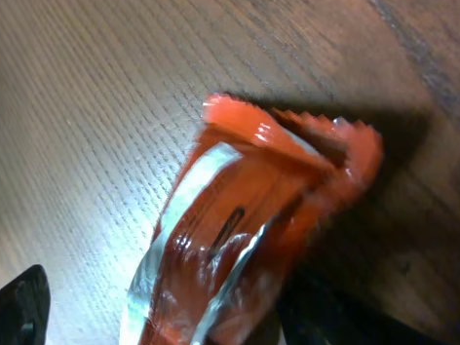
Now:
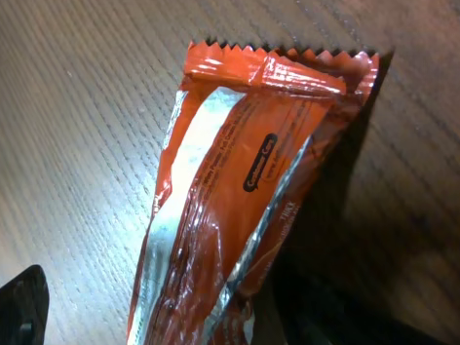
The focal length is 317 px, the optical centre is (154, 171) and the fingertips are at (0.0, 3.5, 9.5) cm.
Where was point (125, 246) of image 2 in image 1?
[125, 287]
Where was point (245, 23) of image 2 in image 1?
[230, 80]
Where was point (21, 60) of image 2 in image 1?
[23, 108]
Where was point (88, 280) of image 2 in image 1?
[90, 321]
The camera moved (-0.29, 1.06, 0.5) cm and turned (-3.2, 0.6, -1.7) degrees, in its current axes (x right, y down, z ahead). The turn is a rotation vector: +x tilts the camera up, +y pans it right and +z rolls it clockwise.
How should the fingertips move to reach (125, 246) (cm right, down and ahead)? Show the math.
Same point in image 1: (125, 287)
Lens distortion: small, but the parallax is too slight for a reliable depth
Depth ≈ 13.1 cm
Right of the camera = (x - centre x) · depth / focal length = (125 - 154) · 13.1 / 317 = -1.2 cm
Down from the camera = (y - centre y) · depth / focal length = (246 - 171) · 13.1 / 317 = 3.1 cm
Offset = (right, down, depth) - fingertips = (-1.2, 3.1, 13.1) - (0.0, 3.5, 9.5) = (-1.2, -0.4, 3.6) cm
Is that point where the fingertips would close? no
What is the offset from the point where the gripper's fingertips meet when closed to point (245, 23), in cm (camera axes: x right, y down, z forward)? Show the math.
Same point in image 1: (230, 80)
Lens distortion: small
Corrected for the turn = (230, 80) rotated by (3.2, -0.6, 1.7) degrees = (231, 63)
Parallax in y = 63 - 23 = 40 px
Pixels from centre = 63 - 171 = -108 px
Depth = (focal length · move down - pixels from centre · move ahead) / parallax = (317 · 1.06 - (-108) · 0.5) / 40 = (336.02 - (-54)) / 40 = 390.02 / 40 = 9.8 cm
Right of the camera = (x - centre x) · depth / focal length = (245 - 154) · 9.8 / 317 = 2.8 cm
Down from the camera = (y - centre y) · depth / focal length = (23 - 171) · 9.8 / 317 = -4.6 cm
Offset = (right, down, depth) - fingertips = (2.8, -4.6, 9.8) - (0.0, 3.5, 9.5) = (2.8, -8.1, 0.3) cm
Is that point where the fingertips would close? no
